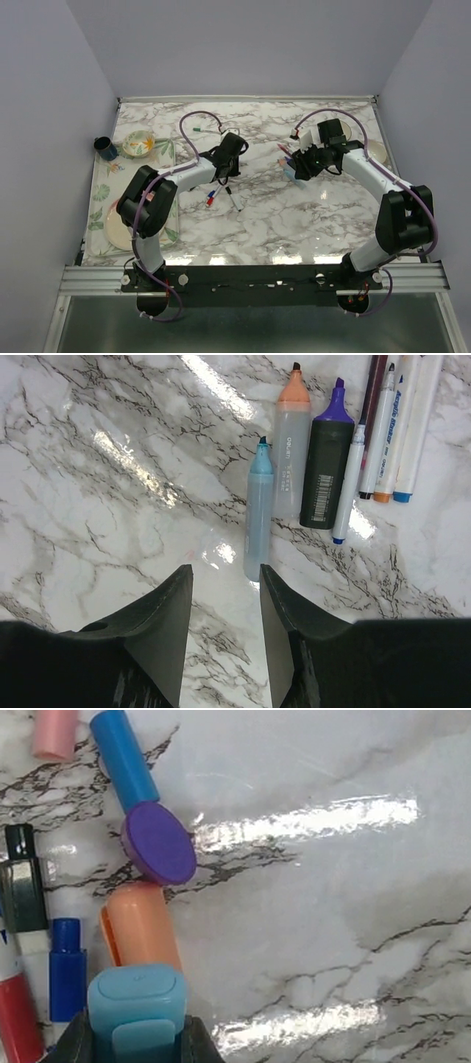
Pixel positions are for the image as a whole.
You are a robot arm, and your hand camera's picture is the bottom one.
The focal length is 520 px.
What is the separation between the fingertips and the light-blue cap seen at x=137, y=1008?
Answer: 25 mm
